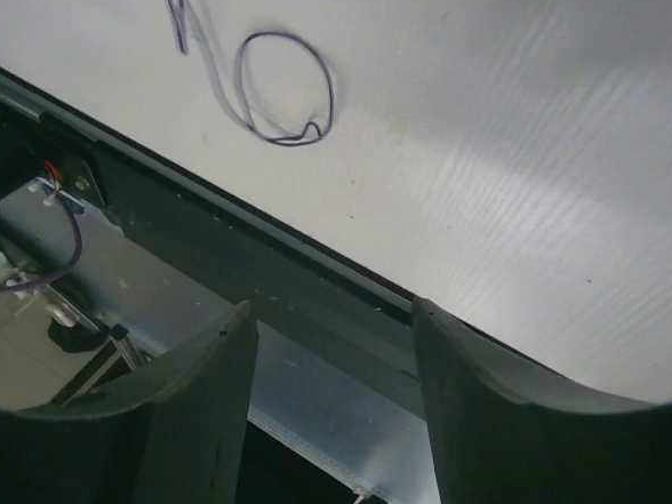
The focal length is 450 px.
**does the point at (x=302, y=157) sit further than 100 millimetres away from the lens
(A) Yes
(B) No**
(A)

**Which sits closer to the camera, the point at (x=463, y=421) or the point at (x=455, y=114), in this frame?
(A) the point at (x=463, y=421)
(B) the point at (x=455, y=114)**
(A)

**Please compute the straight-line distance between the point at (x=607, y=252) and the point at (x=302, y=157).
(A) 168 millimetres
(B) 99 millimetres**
(A)

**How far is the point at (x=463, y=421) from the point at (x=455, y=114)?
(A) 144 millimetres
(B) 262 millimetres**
(A)

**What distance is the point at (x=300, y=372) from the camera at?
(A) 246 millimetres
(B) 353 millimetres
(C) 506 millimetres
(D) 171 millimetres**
(C)

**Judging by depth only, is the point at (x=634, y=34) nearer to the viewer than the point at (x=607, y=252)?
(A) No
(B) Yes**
(B)

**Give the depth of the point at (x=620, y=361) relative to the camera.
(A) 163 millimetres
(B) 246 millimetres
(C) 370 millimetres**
(B)

